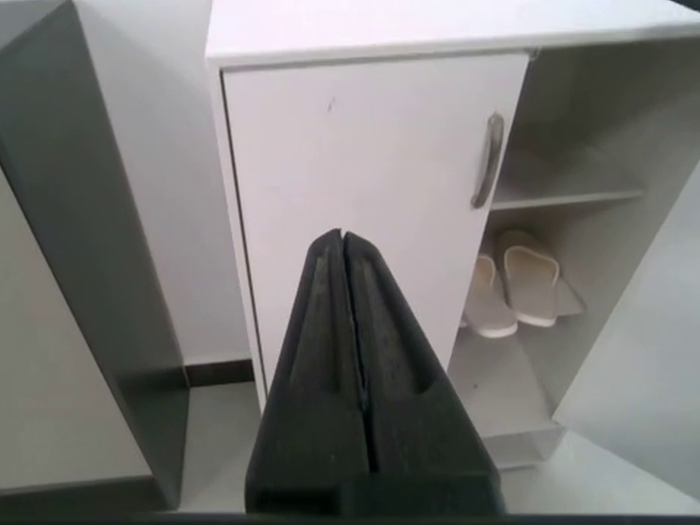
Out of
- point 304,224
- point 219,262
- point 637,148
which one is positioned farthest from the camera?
point 219,262

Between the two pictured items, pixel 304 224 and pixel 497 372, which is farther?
pixel 497 372

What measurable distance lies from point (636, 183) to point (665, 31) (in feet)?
0.906

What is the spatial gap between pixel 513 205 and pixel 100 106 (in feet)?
1.942

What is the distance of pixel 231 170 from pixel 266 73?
0.315ft

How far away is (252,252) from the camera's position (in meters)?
0.525

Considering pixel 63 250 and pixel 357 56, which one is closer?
pixel 357 56

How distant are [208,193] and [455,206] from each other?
47.0 centimetres

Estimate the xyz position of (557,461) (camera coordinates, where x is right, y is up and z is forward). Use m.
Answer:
(0.434, -0.420, 1.058)

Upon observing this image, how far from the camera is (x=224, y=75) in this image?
15.60 inches

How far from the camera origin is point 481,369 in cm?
101.3

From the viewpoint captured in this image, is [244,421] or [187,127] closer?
[187,127]

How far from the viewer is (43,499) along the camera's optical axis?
2.859ft

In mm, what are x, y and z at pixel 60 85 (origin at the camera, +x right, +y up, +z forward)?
(-339, 207, 536)

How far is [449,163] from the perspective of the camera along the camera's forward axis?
497 mm

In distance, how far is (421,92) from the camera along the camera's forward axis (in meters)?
0.441

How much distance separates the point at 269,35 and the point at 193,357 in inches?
33.17

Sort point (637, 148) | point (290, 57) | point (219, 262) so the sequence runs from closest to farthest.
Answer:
point (290, 57) < point (637, 148) < point (219, 262)

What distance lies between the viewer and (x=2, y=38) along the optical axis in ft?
1.455

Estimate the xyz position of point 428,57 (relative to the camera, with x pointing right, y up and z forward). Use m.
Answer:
(0.066, 0.175, 0.423)

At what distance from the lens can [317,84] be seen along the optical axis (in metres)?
0.416

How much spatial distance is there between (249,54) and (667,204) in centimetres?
54.3

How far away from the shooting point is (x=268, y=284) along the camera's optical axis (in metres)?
0.561
